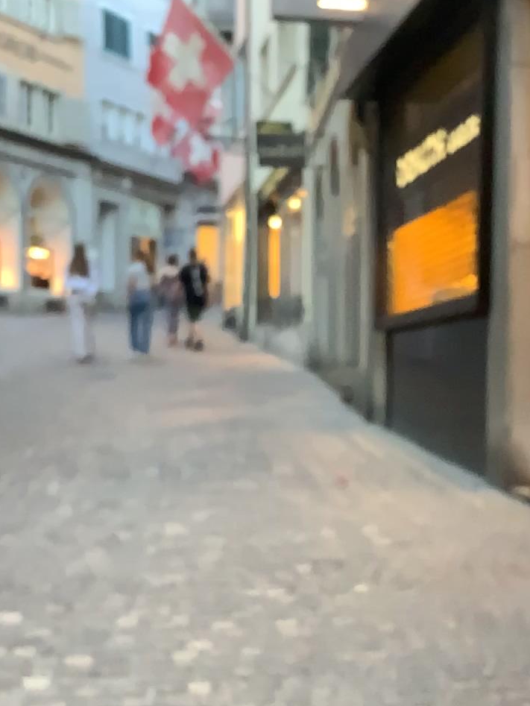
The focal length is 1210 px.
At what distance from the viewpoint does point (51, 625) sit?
164 inches

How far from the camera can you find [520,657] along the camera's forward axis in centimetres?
373

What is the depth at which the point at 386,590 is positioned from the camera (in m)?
4.55

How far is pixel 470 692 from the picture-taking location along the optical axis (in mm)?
3434

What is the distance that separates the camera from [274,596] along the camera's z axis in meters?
4.50
